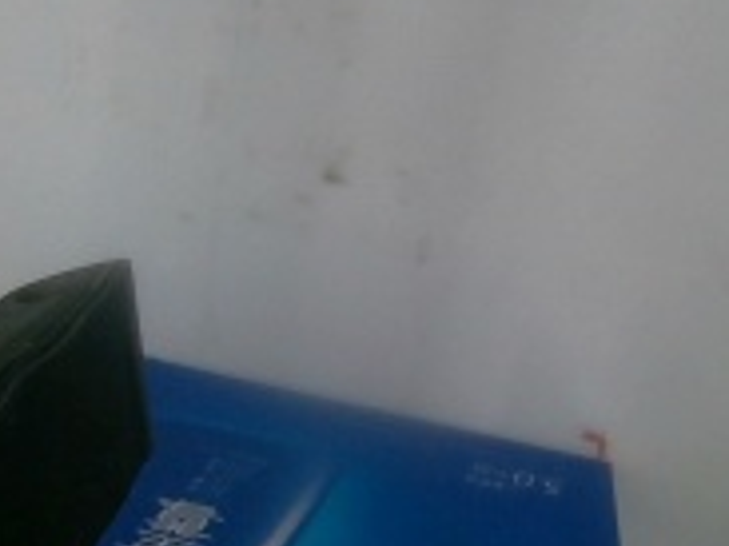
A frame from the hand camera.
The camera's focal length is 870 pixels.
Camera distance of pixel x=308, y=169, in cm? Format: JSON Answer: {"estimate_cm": 30.8}
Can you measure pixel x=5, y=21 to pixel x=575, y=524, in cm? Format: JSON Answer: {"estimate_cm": 26.1}
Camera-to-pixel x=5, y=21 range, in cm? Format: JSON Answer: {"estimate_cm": 31.6}
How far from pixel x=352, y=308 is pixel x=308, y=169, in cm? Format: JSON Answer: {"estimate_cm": 5.3}
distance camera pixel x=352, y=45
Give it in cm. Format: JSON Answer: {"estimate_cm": 29.3}
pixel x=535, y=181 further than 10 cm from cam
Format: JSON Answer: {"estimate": true}
